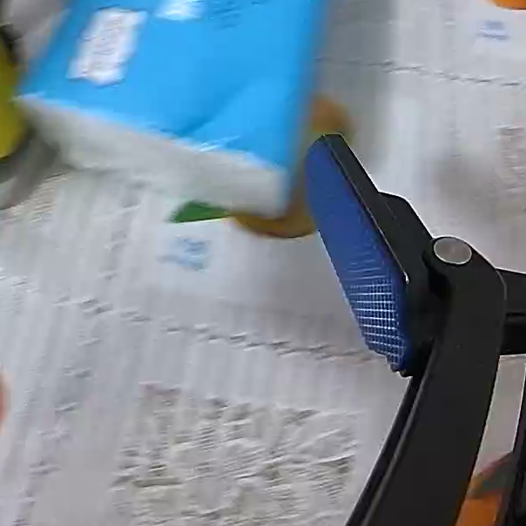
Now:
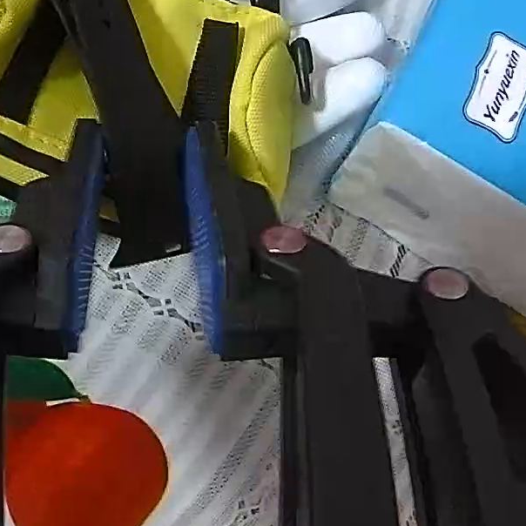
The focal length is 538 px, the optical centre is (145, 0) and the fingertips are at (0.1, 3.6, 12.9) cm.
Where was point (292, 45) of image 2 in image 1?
[7, 52]
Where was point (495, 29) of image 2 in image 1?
[102, 5]
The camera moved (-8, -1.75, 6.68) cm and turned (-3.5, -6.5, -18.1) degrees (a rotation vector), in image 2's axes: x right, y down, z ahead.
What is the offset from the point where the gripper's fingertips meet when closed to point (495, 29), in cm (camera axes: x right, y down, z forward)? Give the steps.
In image 1: (102, 5)
Lens distortion: too large to triangulate
Estimated depth: about 11.5 cm
Right of the camera: about 8.8 cm
Down from the camera: about 0.7 cm
Offset = (right, down, depth) - fingertips = (8.8, 0.7, 11.5) - (0.1, 3.6, 12.9) = (8.7, -2.9, -1.4) cm
Between the fingers? no
